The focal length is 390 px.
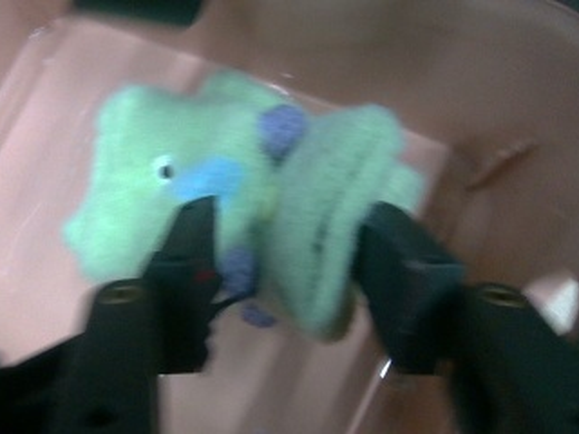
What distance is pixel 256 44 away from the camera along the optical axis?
160 millimetres

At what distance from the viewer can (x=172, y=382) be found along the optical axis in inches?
6.23

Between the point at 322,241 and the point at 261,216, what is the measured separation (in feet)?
0.10

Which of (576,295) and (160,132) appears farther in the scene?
(160,132)

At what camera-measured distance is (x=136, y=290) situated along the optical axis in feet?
0.23

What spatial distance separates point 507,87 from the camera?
0.382 ft

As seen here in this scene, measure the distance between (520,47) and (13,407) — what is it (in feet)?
0.43

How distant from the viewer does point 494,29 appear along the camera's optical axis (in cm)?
10.1

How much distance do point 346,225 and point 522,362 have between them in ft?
0.14

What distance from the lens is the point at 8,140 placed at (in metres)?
0.20

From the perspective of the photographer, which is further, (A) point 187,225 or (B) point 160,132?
(B) point 160,132

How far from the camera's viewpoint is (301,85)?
17.0 centimetres

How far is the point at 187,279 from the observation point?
0.07m

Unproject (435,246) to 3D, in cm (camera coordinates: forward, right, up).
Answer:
(7.8, 2.8, -0.6)

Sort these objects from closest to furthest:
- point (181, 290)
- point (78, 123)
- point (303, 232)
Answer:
1. point (181, 290)
2. point (303, 232)
3. point (78, 123)

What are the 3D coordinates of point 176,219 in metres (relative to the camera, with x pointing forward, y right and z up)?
(0.090, -0.027, -0.001)

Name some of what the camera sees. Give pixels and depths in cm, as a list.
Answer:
- tub floor (4, 245): 18.3 cm
- green plush toy (248, 207): 11.5 cm

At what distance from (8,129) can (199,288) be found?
19.1 cm
